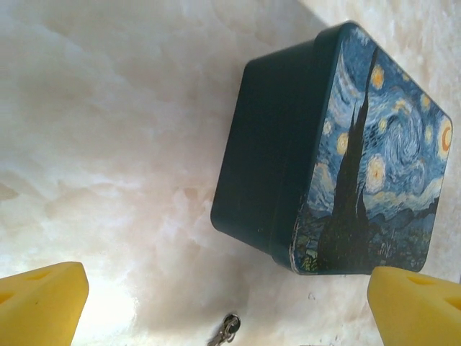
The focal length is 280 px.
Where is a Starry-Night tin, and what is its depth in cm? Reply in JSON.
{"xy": [338, 147], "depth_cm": 14.3}
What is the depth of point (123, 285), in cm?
16.2
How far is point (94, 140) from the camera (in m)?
0.145
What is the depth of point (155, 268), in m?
0.172
